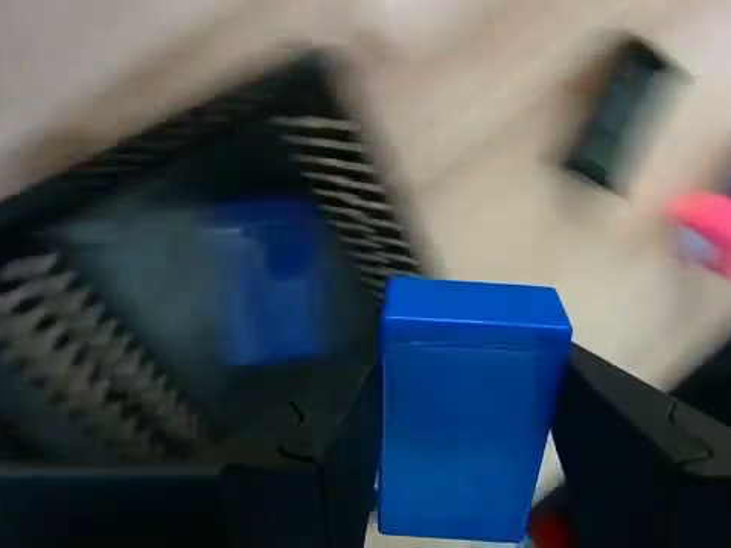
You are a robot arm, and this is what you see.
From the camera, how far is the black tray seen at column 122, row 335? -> ~20.3 cm
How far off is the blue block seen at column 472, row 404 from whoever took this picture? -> ~9.2 cm
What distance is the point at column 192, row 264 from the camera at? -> ~20.2 cm
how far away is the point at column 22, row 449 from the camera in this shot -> ~17.3 cm
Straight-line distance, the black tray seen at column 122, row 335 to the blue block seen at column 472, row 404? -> ~16.1 cm
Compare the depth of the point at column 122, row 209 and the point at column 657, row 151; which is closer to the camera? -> the point at column 122, row 209
